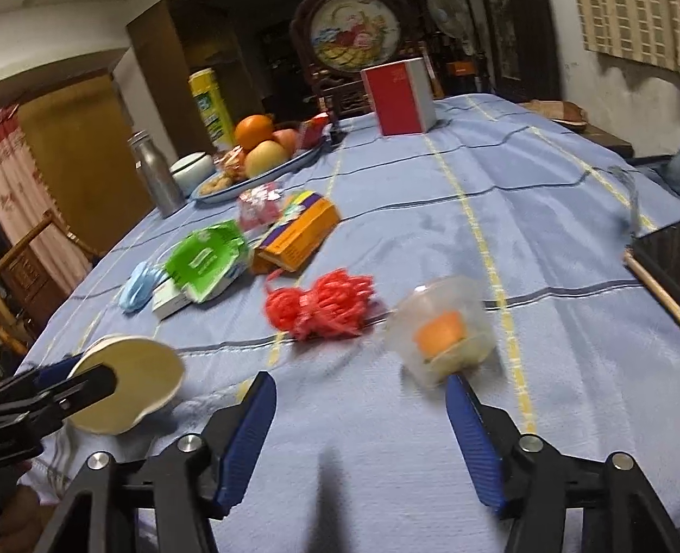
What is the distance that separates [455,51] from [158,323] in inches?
123.62

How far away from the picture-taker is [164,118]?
7.074 feet

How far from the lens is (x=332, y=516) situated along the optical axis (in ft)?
0.370

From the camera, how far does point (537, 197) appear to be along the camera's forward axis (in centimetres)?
27.2

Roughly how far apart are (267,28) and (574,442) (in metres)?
5.404

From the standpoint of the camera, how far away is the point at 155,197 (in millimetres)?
658

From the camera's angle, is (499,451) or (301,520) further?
(301,520)

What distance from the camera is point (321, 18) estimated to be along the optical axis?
55.7cm

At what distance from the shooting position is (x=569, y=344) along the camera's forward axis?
14.6 cm

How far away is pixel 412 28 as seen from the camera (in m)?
0.554

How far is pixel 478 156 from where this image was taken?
0.390m

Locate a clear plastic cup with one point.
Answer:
[440,335]

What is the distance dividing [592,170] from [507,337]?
247mm

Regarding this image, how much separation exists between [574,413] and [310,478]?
12.4cm

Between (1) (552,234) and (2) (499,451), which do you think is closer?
(2) (499,451)

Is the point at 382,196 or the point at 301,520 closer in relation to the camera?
the point at 301,520

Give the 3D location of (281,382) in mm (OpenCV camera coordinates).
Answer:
(-37, 64, 195)

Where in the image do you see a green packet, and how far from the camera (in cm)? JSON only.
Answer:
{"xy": [206, 260], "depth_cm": 30.2}

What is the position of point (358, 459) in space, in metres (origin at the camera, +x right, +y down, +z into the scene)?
(0.007, 0.082, 0.134)
